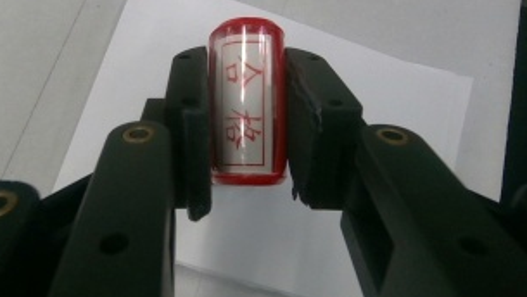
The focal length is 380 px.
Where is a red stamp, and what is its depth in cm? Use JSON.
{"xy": [247, 99], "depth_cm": 10.3}
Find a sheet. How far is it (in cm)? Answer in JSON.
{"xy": [379, 94], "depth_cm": 16.5}
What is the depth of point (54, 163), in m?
0.158
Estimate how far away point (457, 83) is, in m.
0.166
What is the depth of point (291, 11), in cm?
17.7
